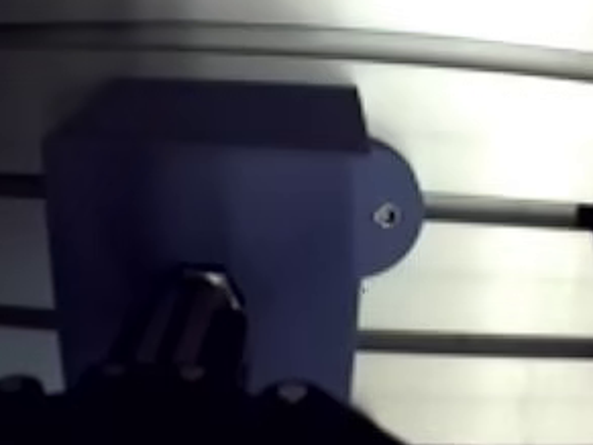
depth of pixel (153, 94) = 8.4 inches
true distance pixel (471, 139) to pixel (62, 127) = 4.9 inches
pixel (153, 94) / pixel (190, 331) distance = 3.3 inches
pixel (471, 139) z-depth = 9.4 inches
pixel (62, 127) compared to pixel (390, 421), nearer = pixel (62, 127)
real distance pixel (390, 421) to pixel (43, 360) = 5.1 inches
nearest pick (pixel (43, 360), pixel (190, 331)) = pixel (190, 331)
